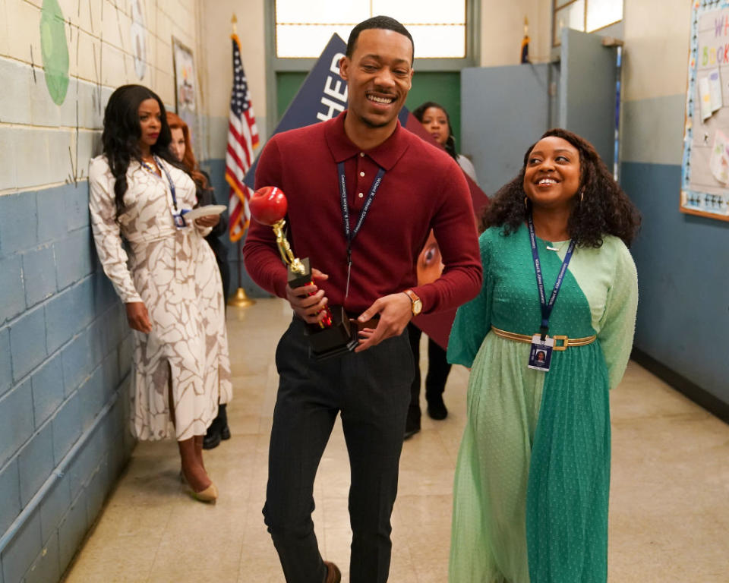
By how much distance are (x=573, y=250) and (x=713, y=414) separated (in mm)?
2391

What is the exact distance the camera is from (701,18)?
12.9 feet

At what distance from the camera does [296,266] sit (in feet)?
5.00

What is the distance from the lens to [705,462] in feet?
11.0

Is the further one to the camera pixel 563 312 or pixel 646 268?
pixel 646 268

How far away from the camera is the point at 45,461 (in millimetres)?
2316

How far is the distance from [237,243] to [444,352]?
12.2 ft

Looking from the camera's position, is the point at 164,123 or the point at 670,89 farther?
the point at 670,89

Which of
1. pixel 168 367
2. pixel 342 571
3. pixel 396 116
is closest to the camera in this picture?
pixel 396 116

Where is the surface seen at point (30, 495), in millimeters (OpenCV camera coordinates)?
(-931, 569, 2186)

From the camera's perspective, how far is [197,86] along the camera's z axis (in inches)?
238

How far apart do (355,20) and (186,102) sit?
7.32 feet

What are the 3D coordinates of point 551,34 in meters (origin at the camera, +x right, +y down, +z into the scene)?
(1.60, -2.19, 6.68)

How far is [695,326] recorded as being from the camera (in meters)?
4.23

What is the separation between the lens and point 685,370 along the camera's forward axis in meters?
4.34

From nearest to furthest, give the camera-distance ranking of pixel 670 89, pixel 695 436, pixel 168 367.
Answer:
1. pixel 168 367
2. pixel 695 436
3. pixel 670 89

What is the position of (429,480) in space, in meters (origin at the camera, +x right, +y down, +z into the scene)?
(0.26, 0.77, 3.18)

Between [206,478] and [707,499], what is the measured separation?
6.28 ft

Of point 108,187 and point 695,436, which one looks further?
point 695,436

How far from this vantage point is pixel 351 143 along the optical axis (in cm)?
177

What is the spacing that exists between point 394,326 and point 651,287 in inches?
143

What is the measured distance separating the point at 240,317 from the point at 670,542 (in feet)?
13.9

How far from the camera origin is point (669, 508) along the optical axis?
2916mm
